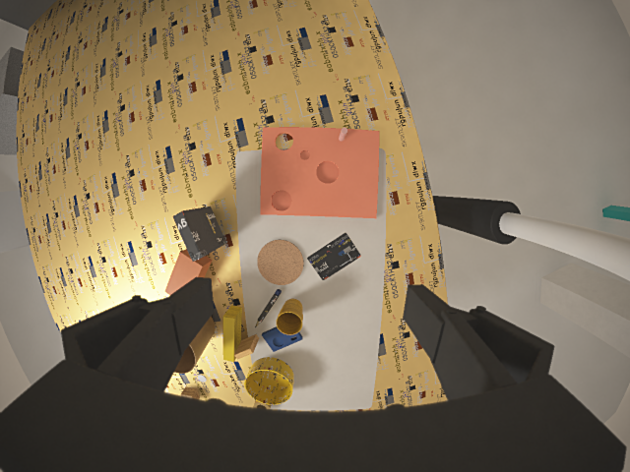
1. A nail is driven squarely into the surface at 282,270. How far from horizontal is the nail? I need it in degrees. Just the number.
90
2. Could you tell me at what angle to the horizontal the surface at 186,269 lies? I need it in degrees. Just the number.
0
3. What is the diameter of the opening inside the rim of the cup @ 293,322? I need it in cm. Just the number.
4.3
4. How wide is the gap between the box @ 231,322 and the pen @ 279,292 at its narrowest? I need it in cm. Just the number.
3.0
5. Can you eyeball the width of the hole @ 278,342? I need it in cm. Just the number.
2.3
